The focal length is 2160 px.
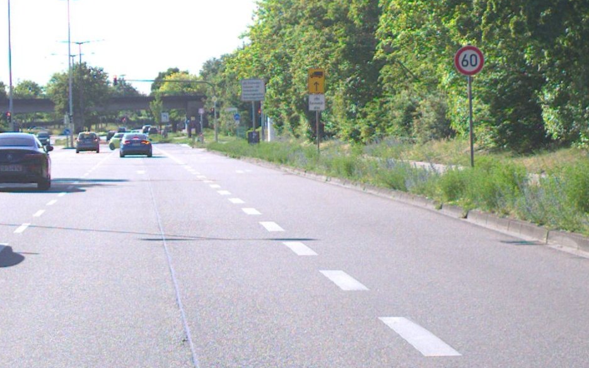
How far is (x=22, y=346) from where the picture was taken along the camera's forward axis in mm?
14986

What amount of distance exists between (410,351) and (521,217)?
18.3 meters

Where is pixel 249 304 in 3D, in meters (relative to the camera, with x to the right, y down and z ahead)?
(-0.39, 1.03, 18.60)

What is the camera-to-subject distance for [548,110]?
205 feet

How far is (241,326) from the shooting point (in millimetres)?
16507

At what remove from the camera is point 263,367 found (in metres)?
13.7

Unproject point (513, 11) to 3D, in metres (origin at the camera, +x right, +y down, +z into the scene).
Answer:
(4.66, -3.64, 46.04)

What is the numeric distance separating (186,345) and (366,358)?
1455 mm

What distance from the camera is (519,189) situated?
34726 millimetres

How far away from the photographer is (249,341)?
50.7ft

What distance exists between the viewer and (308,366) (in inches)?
543

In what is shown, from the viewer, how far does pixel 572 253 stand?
26.1 m

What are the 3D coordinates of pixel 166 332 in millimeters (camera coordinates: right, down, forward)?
(-945, 1096, 16037)

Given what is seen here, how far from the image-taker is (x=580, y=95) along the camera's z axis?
52.7 meters
